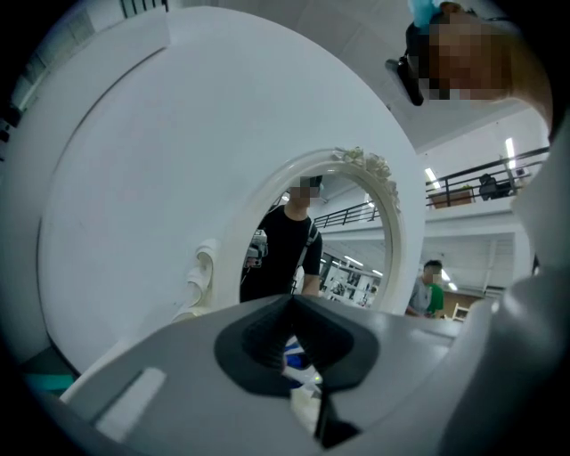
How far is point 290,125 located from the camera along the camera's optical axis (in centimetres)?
30.1

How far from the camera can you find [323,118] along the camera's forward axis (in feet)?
1.117

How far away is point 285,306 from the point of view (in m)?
0.097

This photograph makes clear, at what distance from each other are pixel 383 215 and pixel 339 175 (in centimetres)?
21.3

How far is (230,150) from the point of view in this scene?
0.257 m

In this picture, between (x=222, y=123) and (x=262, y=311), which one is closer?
(x=262, y=311)

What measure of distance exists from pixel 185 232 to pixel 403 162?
2.861ft

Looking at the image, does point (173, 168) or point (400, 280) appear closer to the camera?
point (173, 168)

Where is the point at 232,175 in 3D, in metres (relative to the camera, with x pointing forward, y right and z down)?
(0.259, -0.113, -0.110)

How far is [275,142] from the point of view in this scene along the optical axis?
0.933 ft

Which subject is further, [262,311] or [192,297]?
[192,297]

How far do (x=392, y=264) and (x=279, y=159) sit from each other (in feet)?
1.547

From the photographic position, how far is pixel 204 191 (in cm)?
24.3

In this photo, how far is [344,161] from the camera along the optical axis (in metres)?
0.315

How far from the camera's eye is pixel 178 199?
0.748ft

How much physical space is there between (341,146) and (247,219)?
336 millimetres

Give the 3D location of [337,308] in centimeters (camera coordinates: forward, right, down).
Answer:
(7.9, 3.4, 5.4)

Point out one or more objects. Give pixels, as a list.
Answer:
- mirror [329,249]
